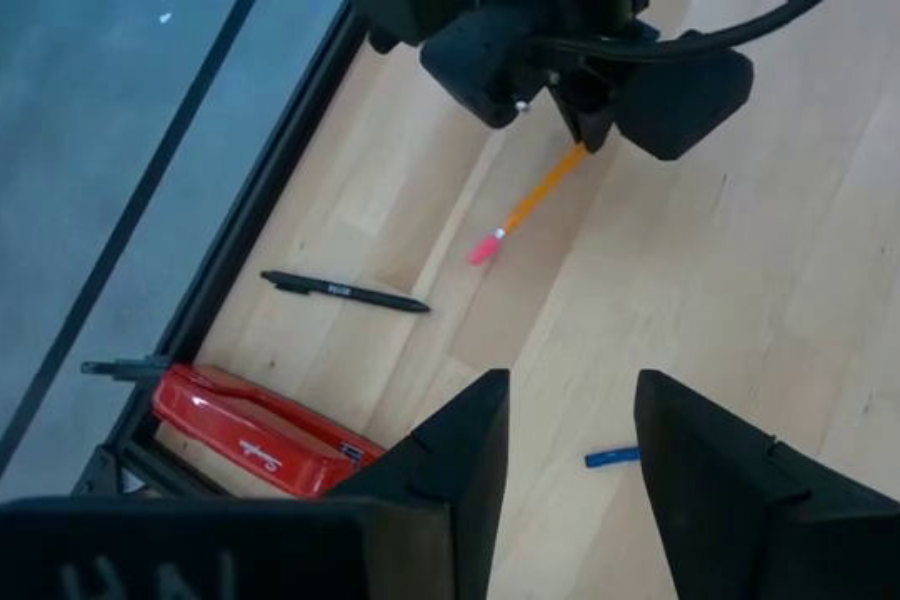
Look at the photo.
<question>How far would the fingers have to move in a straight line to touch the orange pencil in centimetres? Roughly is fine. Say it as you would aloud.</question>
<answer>Twenty-nine centimetres</answer>
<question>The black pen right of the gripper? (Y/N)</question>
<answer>N</answer>
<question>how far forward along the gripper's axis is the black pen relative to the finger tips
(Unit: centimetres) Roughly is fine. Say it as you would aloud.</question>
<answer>Thirty centimetres</answer>
